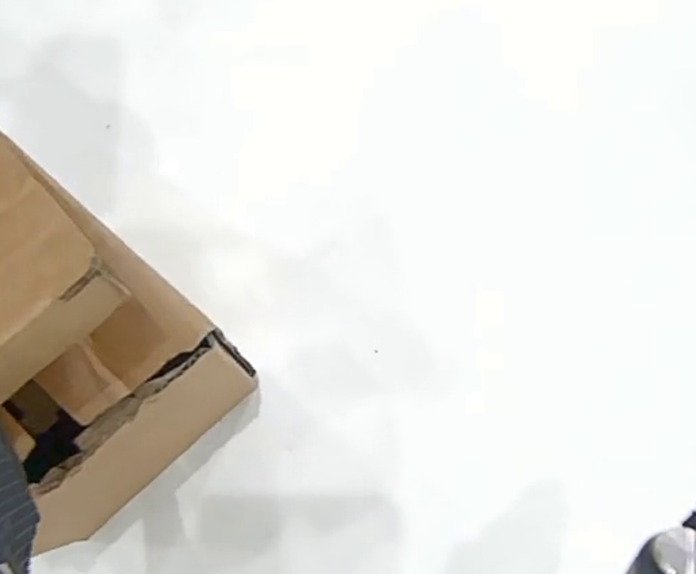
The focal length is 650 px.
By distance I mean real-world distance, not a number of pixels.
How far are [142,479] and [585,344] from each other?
0.160 meters

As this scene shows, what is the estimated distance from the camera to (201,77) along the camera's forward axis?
0.833ft

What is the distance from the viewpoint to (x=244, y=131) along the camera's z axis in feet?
0.816

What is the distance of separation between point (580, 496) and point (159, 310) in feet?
0.512

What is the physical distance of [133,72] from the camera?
0.254 metres

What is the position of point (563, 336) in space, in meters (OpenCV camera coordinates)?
(0.075, 0.018, 0.232)

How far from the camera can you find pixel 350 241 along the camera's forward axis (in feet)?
0.784

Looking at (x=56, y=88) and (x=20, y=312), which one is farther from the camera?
(x=56, y=88)

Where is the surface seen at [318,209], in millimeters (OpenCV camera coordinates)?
(-13, -28, 242)

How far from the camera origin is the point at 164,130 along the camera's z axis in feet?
0.816

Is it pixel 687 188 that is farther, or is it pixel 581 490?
pixel 687 188

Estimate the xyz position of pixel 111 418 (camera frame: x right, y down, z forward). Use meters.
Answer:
(-0.058, 0.032, 0.153)

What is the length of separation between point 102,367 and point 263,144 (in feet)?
0.413

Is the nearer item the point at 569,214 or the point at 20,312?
the point at 20,312

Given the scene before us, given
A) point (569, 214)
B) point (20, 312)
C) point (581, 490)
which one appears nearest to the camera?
point (20, 312)

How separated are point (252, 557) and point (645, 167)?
20.2 centimetres

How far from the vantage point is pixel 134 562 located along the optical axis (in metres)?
0.210

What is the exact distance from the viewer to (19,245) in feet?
0.424

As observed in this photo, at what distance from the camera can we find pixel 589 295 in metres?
0.236

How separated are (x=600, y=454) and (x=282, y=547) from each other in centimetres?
11.5

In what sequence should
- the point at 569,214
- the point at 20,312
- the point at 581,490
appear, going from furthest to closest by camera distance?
the point at 569,214 → the point at 581,490 → the point at 20,312

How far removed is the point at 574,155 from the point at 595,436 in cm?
10.5

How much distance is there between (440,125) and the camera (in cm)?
25.1
